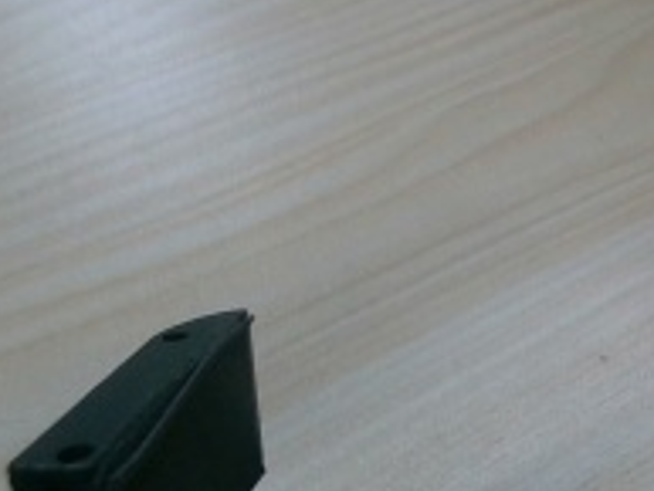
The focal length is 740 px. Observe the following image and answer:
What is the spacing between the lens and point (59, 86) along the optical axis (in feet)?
0.750

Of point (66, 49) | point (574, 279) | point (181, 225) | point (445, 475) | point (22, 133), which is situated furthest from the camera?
point (66, 49)

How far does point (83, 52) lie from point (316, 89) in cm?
7.0

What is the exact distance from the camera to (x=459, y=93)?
21.1 cm

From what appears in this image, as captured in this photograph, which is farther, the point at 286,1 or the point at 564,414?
the point at 286,1

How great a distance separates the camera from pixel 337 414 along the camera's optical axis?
15.6cm

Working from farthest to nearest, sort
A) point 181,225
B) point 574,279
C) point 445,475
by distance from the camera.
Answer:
point 181,225
point 574,279
point 445,475

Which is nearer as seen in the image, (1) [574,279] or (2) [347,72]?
(1) [574,279]

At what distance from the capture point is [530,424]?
5.83 inches

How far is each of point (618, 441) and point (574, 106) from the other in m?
0.101

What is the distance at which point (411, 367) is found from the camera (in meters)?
0.160

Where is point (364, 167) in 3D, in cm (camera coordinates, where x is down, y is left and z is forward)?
(-2.0, -1.1, 19.8)

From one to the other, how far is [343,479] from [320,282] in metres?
0.048

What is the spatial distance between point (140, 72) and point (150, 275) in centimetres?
7.3

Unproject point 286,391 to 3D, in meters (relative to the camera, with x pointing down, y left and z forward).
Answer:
(0.031, 0.008, 0.161)

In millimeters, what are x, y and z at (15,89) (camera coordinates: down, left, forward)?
(-42, 84, 229)

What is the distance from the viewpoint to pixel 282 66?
0.225 meters

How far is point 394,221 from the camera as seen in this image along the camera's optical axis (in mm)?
186

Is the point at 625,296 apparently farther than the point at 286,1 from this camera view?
No

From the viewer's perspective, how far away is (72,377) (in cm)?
17.0

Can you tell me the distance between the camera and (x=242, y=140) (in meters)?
0.208

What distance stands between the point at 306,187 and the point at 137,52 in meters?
0.075

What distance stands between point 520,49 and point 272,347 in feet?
0.393
